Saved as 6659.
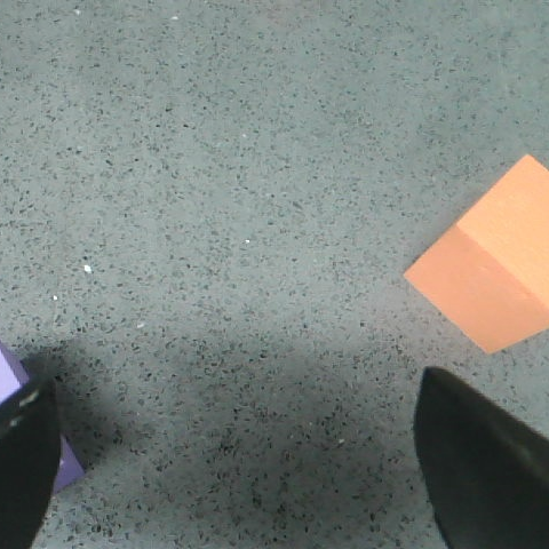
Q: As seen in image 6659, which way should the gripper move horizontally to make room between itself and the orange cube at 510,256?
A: left
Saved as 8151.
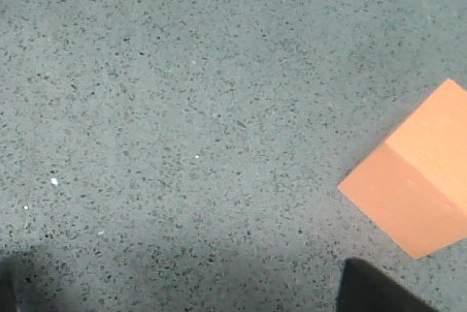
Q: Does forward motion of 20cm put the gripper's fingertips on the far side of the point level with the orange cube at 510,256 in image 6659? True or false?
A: true
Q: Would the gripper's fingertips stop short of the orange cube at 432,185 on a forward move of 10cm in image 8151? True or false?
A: true
